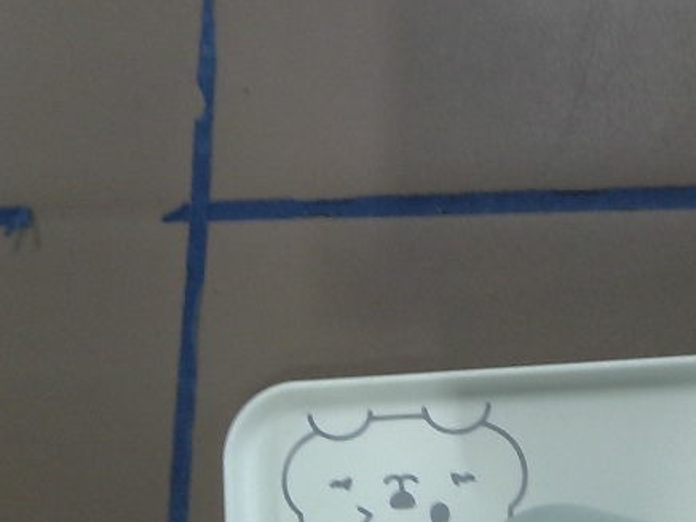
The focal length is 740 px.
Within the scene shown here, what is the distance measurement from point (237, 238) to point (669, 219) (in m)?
0.174

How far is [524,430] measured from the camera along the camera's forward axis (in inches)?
11.01

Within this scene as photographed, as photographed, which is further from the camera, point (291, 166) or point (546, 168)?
point (291, 166)

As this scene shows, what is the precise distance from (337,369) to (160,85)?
0.479 feet

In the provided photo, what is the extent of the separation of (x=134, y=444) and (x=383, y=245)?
0.442ft

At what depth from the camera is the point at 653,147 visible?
0.931ft

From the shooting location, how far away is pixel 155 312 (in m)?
0.319

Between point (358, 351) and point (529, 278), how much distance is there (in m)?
0.074

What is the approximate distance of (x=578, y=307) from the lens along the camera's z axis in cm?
28.2

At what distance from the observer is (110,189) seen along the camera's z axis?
13.00 inches

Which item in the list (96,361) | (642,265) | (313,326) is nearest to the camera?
(642,265)

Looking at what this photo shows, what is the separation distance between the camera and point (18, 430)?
0.327 m

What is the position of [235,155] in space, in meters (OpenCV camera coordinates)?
(-0.047, -0.044, 0.320)

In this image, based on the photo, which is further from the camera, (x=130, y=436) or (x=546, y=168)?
(x=130, y=436)

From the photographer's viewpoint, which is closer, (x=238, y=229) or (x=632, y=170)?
(x=632, y=170)

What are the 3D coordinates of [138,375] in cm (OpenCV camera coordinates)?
(-8.9, 4.9, 31.8)

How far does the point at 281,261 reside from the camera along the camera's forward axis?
310 mm

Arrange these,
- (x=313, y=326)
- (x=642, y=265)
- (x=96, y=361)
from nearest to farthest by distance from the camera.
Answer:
(x=642, y=265), (x=313, y=326), (x=96, y=361)

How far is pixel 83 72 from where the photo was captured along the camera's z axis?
0.339 meters

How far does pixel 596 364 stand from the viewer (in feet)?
0.908

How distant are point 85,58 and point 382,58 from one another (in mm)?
133

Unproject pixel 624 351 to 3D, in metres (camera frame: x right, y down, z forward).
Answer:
(0.106, 0.035, 0.275)

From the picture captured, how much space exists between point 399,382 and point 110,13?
20.6 centimetres
